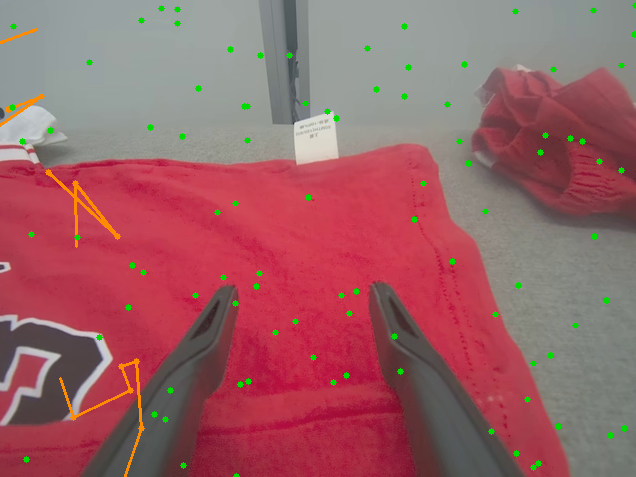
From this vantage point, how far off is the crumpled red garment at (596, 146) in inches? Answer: Around 6.6 inches.
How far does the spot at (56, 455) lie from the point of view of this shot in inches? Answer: About 3.3 inches from the camera.
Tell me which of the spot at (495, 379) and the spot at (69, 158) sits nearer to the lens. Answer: The spot at (495, 379) is nearer the lens.
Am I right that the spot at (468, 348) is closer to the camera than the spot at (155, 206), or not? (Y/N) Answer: Y
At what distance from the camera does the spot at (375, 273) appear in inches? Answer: Roughly 5.5 inches from the viewpoint.
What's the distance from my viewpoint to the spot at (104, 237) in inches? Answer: Depth: 6.1 inches.
